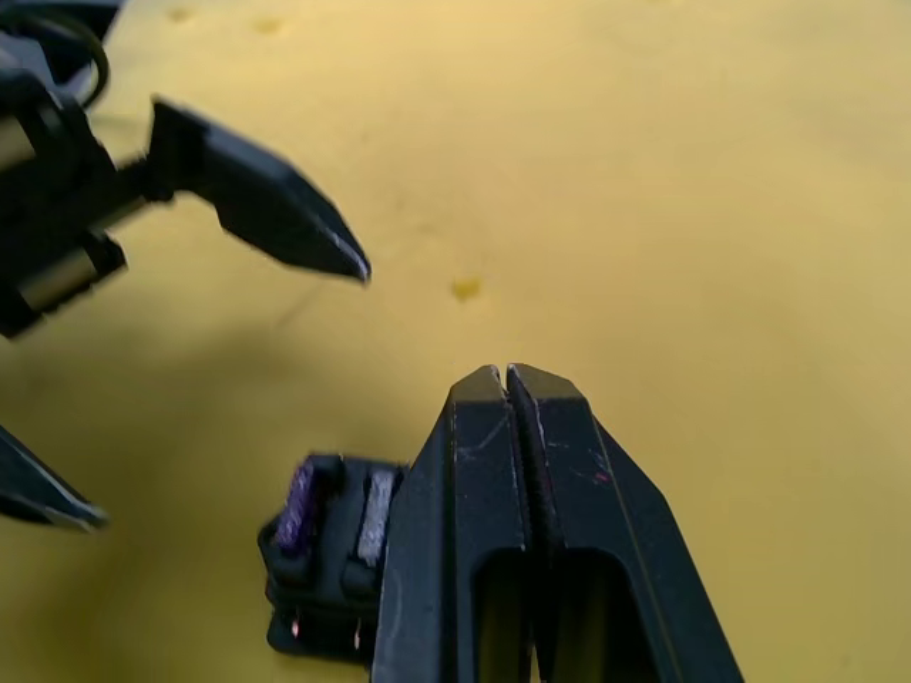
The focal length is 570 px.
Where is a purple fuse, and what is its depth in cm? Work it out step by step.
Pixel: (295, 522)
Edges: (288, 554), (307, 462)
Size in pixels = sqrt((307 - 288)^2 + (554 - 462)^2) = 94 px
Physical size: about 2.1 cm
Distance = focal length * physical size / size in pixels = 570 * 2.1 / 94 = 12.7 cm
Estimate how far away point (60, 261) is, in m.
0.15
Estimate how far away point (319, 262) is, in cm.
14.9
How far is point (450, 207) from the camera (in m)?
0.24
